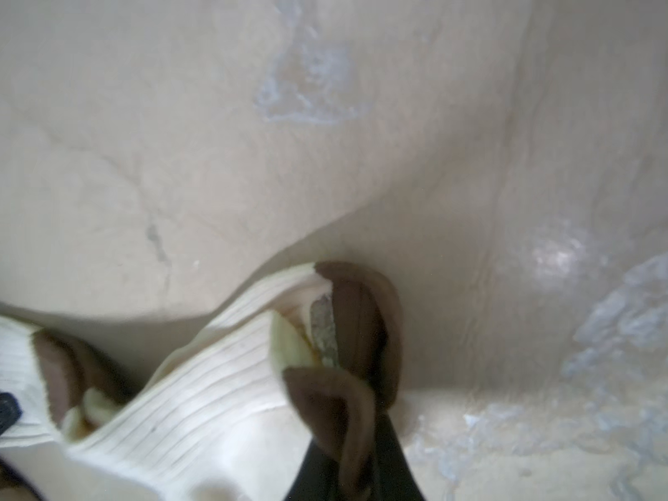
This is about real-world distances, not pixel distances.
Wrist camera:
Input: Between the spot at pixel (110, 343) and the spot at pixel (216, 65), what's the distance? Roughly is fine.
Output: Approximately 14 cm.
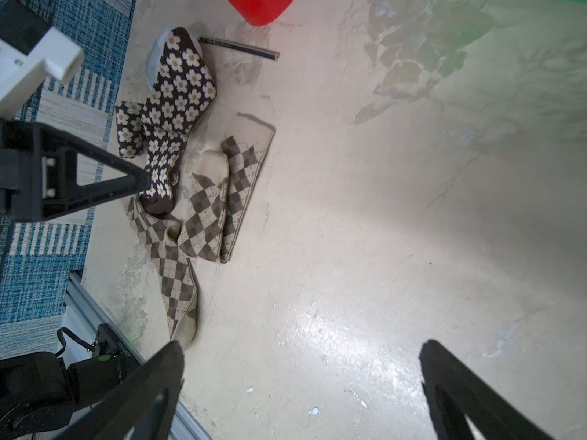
Input: Between the spot at pixel (136, 364) and the spot at pixel (151, 129), what's the distance? Roughly is fine.
Output: Approximately 35 cm.
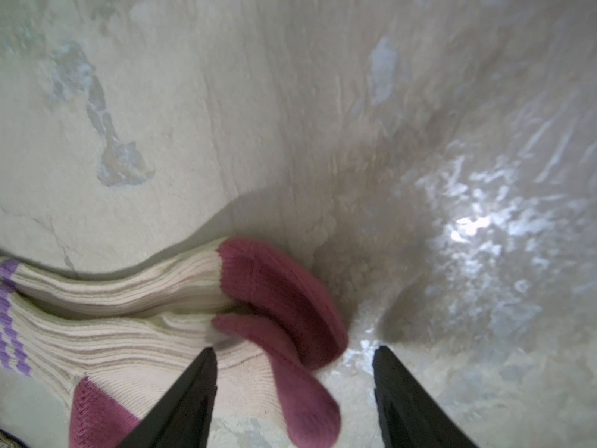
Input: Between the spot at pixel (20, 389) and the spot at pixel (368, 141), what's the distance? Roughly is fine.
Output: Approximately 37 cm.
